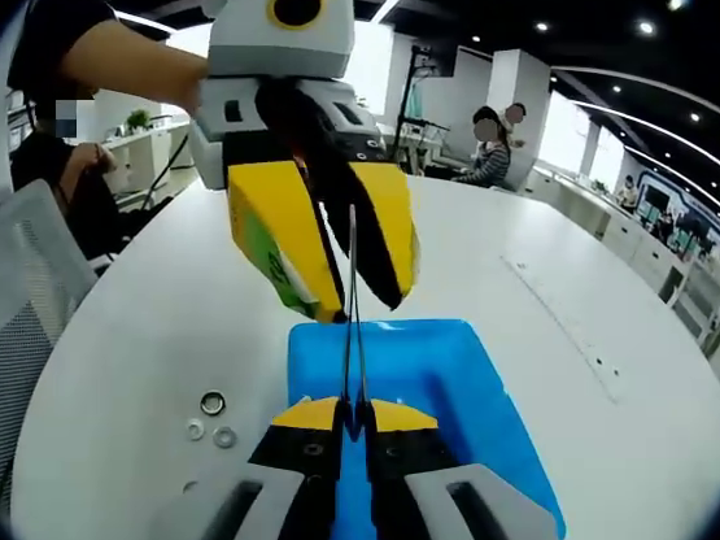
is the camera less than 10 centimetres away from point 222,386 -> no
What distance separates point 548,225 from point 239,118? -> 79.1 centimetres
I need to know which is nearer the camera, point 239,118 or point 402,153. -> point 239,118
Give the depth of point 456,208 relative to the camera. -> 56.3 centimetres
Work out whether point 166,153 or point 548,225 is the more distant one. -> point 166,153
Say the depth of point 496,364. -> 21.4 centimetres
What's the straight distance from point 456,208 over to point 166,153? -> 361.2 centimetres
